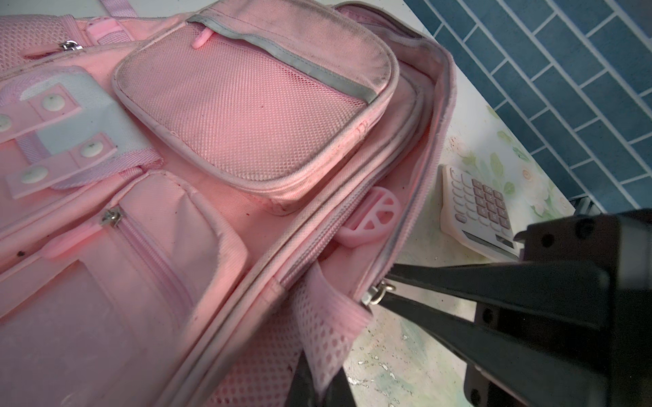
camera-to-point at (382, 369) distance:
24.3cm
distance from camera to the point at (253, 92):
14.9cm
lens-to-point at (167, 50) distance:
18.5cm
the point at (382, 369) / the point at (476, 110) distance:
48.9cm
